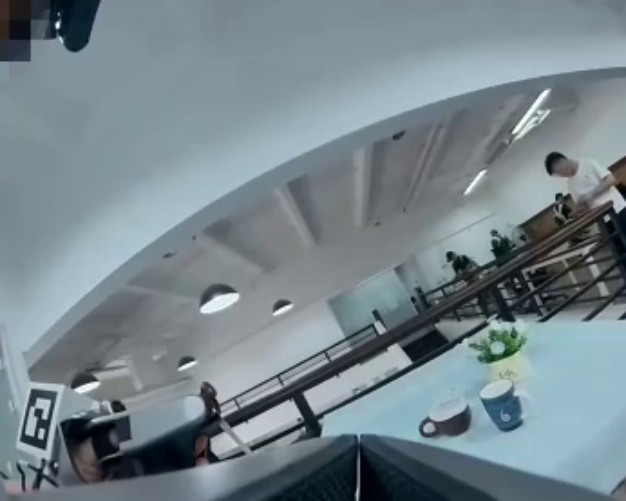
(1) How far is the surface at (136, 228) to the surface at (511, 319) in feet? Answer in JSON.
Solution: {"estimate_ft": 8.0}
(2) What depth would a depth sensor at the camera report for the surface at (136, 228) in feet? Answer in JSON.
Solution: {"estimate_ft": 5.8}
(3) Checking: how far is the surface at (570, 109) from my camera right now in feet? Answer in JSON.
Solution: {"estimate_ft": 11.8}
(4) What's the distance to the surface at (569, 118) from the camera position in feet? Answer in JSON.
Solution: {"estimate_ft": 12.2}
